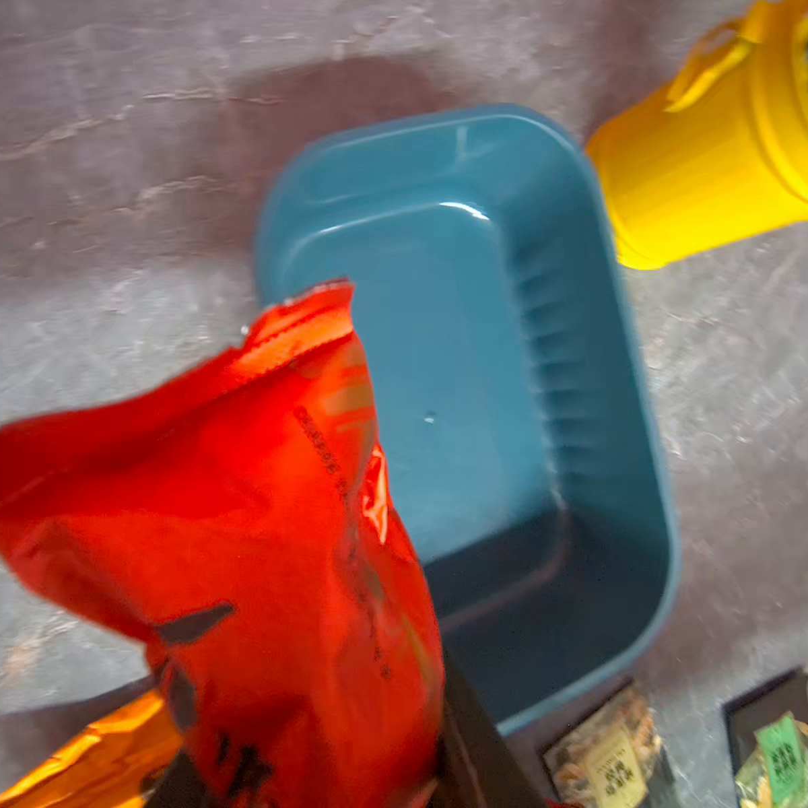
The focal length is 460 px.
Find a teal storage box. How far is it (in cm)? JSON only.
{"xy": [448, 209], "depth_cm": 25.3}
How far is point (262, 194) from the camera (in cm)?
23.5
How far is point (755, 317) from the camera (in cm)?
32.0
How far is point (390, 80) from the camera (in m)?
0.251
